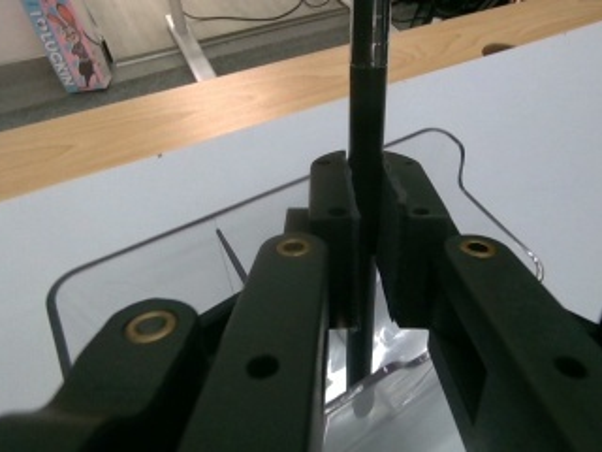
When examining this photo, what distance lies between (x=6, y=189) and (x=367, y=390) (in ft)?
0.989

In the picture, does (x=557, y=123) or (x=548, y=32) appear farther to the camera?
(x=548, y=32)

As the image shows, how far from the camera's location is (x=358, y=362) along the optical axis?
117mm

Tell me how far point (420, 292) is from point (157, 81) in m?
1.544

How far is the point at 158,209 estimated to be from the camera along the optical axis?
0.250 m

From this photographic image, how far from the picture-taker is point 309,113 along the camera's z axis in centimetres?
30.9

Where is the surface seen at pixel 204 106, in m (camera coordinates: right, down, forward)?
(-0.079, -0.099, 0.346)

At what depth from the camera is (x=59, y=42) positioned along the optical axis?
4.197 feet

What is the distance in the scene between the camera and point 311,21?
1734mm

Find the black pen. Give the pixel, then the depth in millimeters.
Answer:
(364, 142), 101 millimeters

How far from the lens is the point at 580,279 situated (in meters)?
0.217

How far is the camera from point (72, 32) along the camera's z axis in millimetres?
1270

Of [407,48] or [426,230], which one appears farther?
[407,48]

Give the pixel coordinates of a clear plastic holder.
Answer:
[119,274]

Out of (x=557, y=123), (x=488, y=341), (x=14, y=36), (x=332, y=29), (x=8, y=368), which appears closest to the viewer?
(x=488, y=341)

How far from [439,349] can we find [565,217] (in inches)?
8.60

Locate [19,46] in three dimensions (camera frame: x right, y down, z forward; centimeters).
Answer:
(-88.3, -56.8, 137.1)

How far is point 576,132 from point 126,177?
1.067 ft

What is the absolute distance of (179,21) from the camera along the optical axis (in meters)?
1.549
